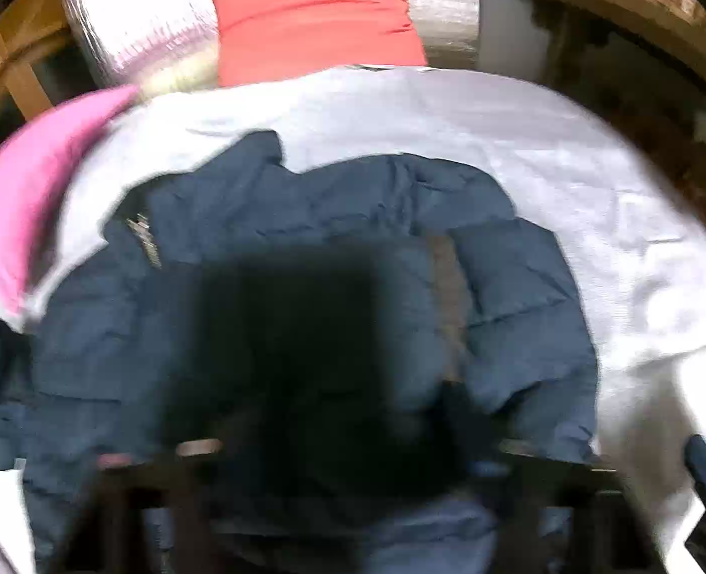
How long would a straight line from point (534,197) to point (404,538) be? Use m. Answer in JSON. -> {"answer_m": 0.251}
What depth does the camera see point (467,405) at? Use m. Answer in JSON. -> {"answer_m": 0.087}
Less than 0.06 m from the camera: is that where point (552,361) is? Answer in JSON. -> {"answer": false}
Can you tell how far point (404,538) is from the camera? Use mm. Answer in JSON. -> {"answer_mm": 77}
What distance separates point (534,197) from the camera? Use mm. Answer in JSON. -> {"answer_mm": 217}
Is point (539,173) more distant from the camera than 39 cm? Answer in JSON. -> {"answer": false}
